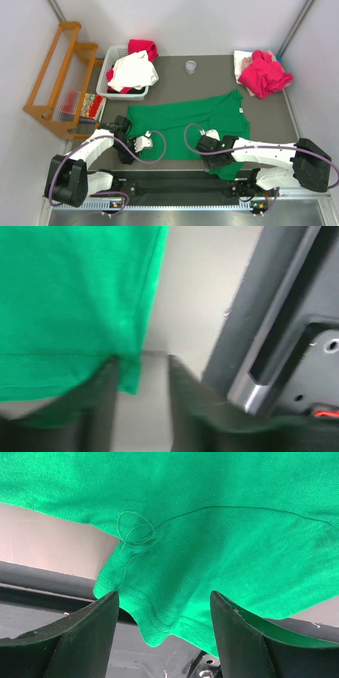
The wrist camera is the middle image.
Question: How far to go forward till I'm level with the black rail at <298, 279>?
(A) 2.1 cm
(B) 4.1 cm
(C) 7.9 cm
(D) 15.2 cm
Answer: B

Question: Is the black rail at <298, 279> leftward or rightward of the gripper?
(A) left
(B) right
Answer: B

